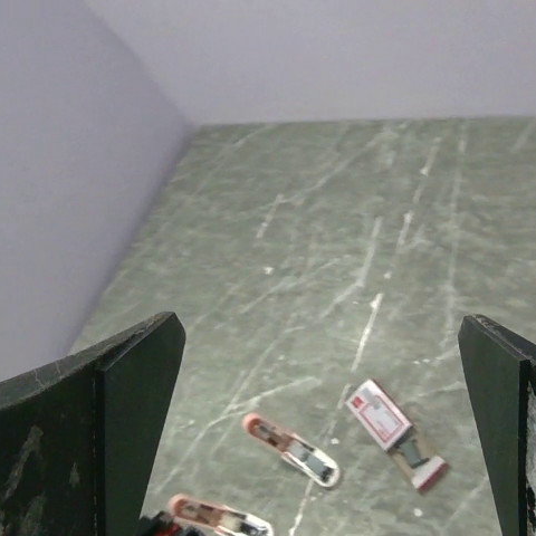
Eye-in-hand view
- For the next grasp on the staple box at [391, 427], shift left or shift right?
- Going by the photo, right.
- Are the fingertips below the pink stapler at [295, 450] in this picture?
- No.
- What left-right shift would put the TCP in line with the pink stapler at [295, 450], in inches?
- 1.6in left to line up with the pink stapler at [295, 450].
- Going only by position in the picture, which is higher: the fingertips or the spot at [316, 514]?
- The fingertips are higher in the picture.
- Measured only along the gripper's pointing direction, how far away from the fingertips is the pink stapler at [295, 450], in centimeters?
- The pink stapler at [295, 450] is 9.9cm ahead.
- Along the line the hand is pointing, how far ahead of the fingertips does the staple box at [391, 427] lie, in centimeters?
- 10.8cm more.
